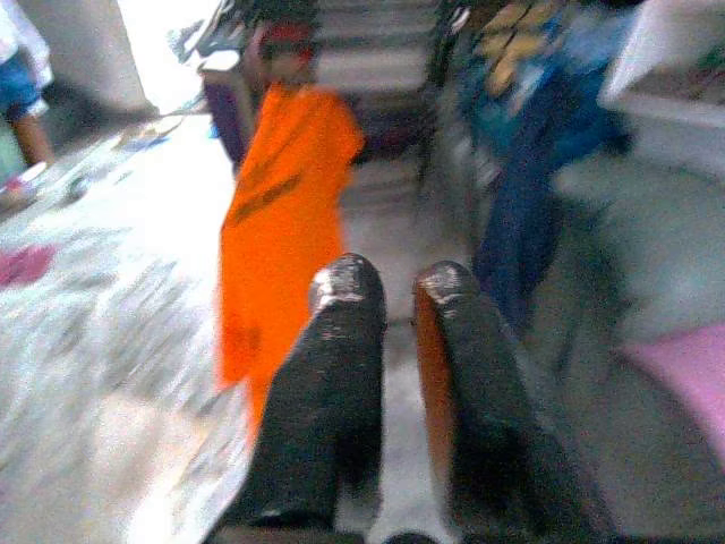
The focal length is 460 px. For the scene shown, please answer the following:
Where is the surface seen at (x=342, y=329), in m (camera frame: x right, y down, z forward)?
(-0.003, 0.010, 0.070)

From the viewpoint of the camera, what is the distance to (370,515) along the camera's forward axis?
0.07 m

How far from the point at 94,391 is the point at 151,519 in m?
0.41

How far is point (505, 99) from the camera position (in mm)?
1069

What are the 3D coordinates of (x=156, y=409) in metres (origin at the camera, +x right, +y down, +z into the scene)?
(-0.494, 0.347, 1.105)

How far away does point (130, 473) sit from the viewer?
0.98m

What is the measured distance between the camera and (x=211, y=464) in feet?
3.23

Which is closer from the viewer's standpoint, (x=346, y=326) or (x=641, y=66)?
(x=346, y=326)

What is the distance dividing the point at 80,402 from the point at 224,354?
0.75 m

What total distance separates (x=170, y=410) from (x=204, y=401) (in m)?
0.08

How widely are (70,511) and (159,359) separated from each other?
0.40 metres

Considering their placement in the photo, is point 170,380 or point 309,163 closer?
point 309,163

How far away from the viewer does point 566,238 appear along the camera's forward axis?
863mm

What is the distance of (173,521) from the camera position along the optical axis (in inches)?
35.13

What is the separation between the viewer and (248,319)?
623 millimetres

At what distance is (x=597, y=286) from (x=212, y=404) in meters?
0.88

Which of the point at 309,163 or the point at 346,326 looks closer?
the point at 346,326

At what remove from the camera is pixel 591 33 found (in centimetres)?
95.5

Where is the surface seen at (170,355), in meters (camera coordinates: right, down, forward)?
(-0.520, 0.243, 1.247)

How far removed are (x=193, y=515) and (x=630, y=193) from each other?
1.00m

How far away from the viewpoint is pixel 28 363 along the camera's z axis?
1.25 m

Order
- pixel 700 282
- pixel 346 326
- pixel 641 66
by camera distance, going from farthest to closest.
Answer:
1. pixel 641 66
2. pixel 700 282
3. pixel 346 326

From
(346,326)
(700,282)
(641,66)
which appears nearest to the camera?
(346,326)
